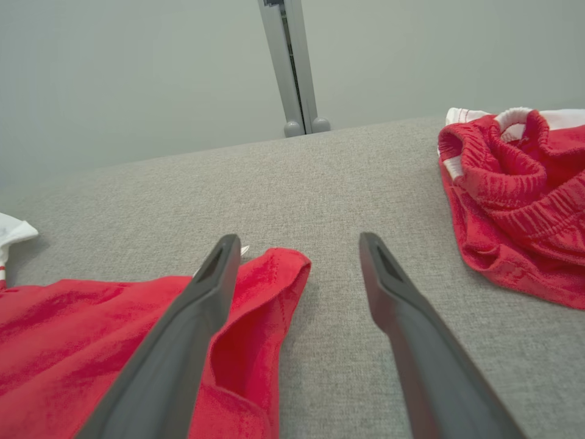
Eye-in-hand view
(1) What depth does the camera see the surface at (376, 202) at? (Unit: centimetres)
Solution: About 23.1 cm from the camera.
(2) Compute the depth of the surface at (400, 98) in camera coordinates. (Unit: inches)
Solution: Maybe 25.8 in.
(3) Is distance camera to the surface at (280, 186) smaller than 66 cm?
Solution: yes
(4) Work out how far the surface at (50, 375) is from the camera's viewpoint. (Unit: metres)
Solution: Roughly 0.151 m from the viewpoint.
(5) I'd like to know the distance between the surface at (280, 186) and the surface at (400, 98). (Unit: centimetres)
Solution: I get 51.1 cm.
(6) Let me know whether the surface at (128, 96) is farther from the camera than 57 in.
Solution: no
